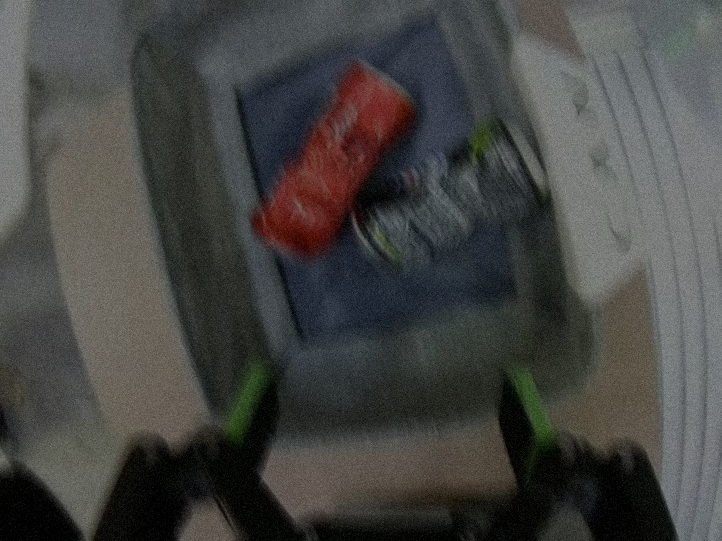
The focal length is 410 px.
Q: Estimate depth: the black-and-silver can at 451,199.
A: 224 mm
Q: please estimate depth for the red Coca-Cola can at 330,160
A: 238 mm
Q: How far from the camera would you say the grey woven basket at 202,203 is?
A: 270 mm
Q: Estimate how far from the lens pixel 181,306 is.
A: 224 mm
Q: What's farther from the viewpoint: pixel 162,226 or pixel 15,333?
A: pixel 15,333
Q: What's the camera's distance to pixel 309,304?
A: 303 mm
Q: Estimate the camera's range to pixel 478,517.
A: 255 mm
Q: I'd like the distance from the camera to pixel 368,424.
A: 218 mm
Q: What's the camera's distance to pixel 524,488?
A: 79 mm
